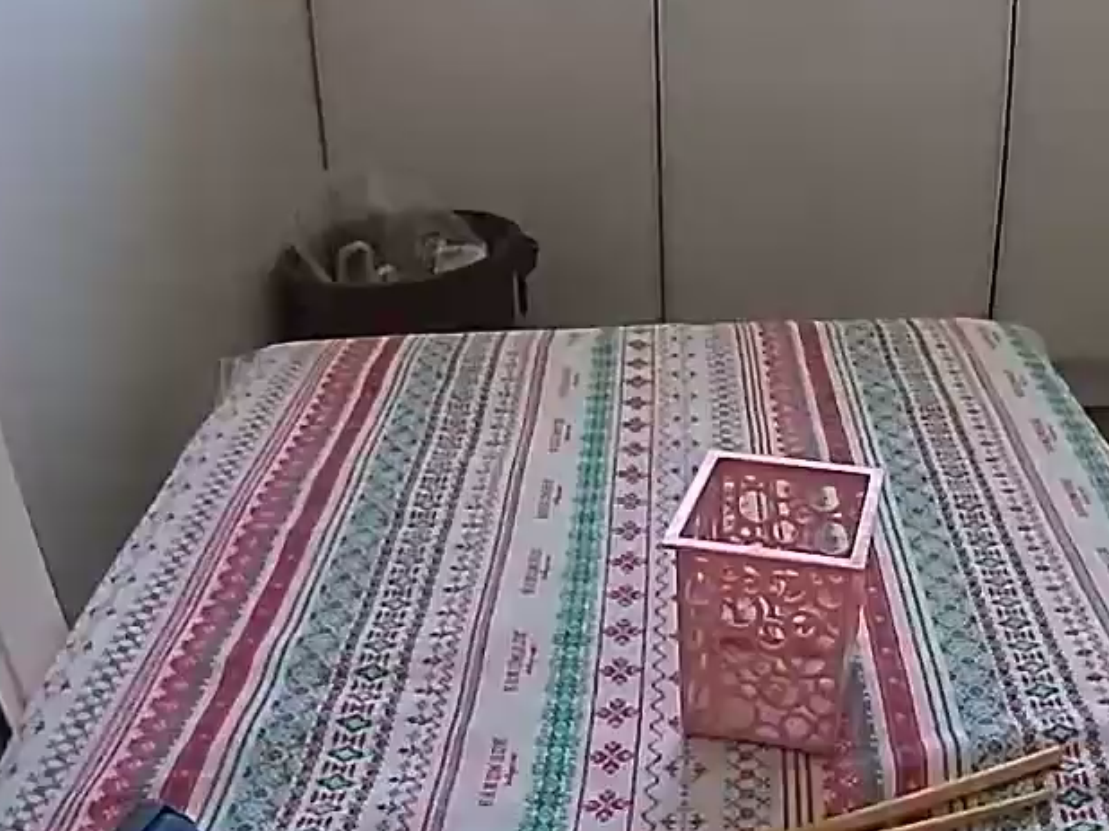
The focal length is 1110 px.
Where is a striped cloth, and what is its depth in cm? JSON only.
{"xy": [377, 634], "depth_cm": 53.4}
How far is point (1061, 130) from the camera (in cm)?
118.9
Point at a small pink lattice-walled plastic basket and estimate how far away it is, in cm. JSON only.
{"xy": [756, 659], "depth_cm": 44.7}
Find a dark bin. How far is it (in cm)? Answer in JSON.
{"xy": [487, 293], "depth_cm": 109.3}
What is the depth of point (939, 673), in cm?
50.4
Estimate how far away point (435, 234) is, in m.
1.203
